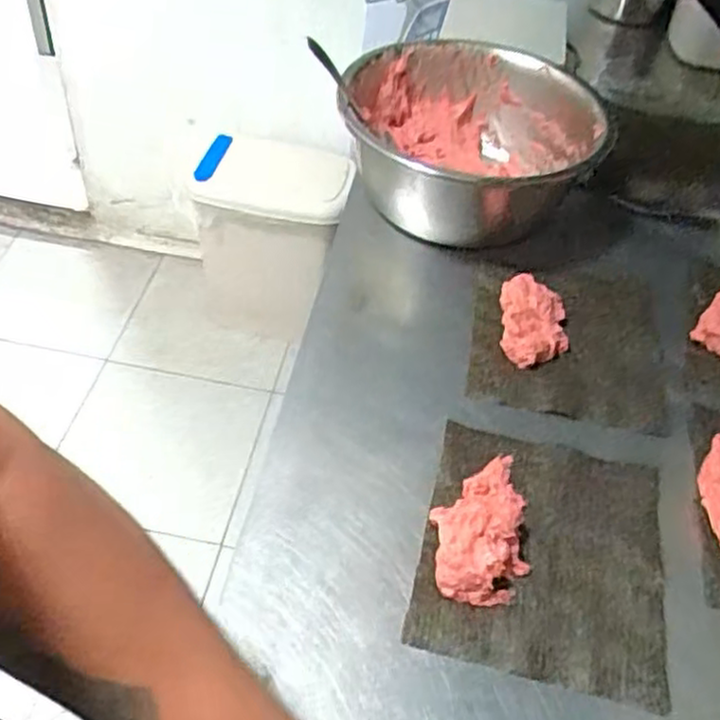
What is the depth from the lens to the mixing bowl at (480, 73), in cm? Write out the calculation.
Opposite edges: (347, 130), (617, 130)
Physical span parallel to the image plane ~ 30.6 cm
Apparent span = 617 - 347 = 270 px
Focal length ~ 740 px
Distance from the camera = focal length * physical span / apparent span = 740 * 30.6 / 270 = 83.9 cm
